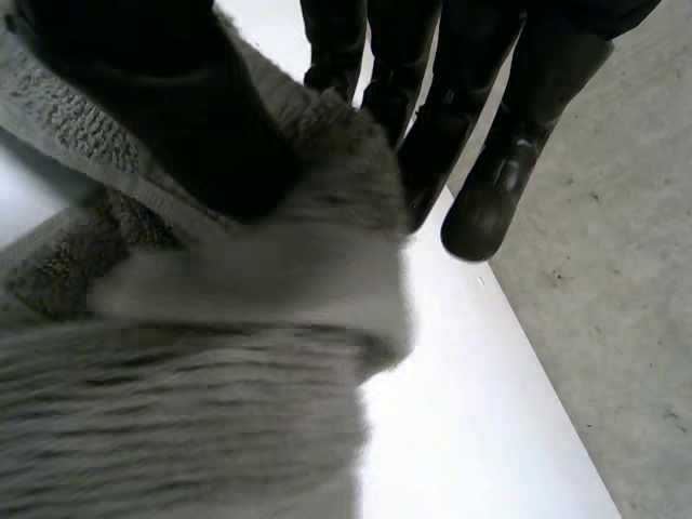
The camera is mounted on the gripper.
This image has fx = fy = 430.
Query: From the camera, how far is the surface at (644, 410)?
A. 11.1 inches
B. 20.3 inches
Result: B.
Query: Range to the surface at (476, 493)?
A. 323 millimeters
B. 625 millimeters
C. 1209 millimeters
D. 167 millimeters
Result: A.
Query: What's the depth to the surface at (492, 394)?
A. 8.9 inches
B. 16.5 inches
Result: B.
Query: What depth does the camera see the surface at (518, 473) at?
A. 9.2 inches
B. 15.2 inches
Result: B.
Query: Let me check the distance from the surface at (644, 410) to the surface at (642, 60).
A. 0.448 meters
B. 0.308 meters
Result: A.
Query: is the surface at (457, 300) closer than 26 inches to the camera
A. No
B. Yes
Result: B.
